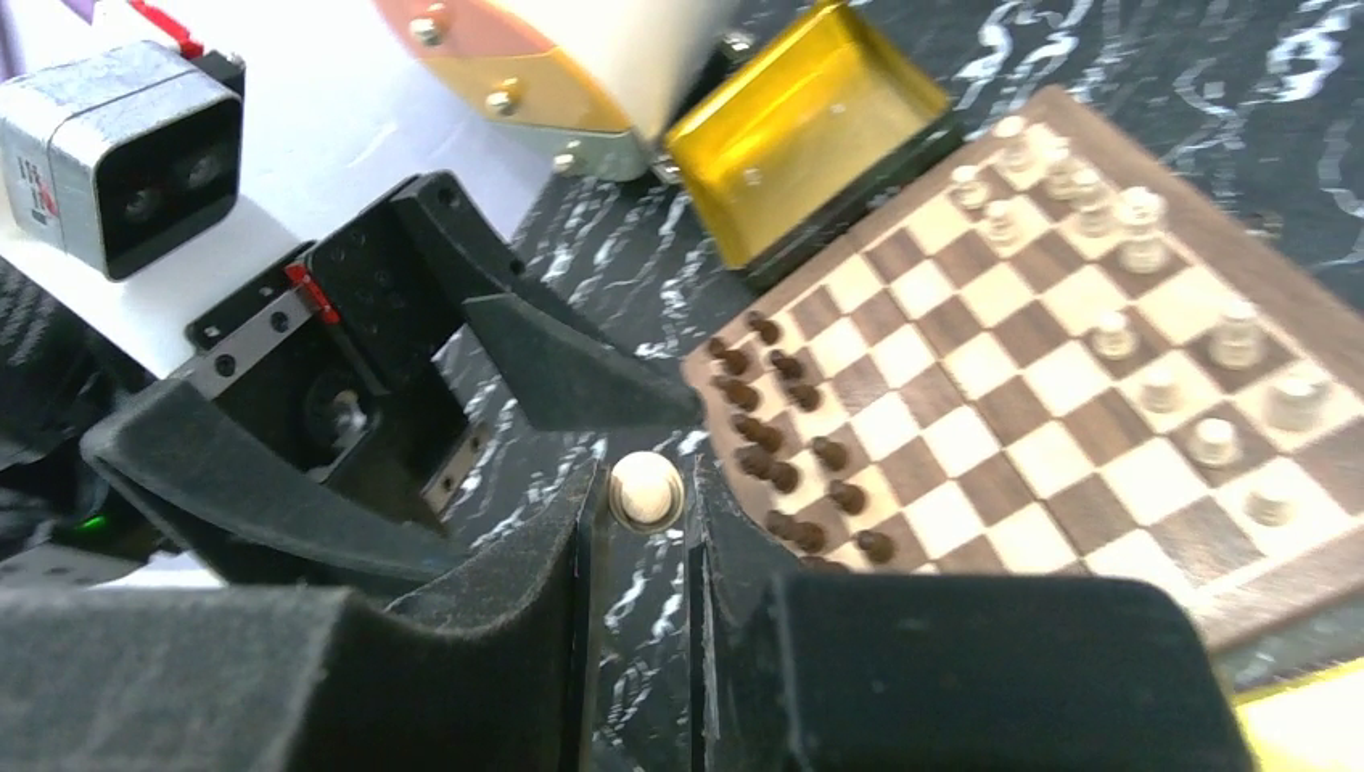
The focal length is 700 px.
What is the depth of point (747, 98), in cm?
54.9
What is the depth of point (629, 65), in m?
0.489
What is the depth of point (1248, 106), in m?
0.359
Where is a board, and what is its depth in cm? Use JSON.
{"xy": [1030, 465], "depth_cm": 33.4}
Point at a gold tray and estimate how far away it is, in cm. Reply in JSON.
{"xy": [830, 100], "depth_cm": 53.0}
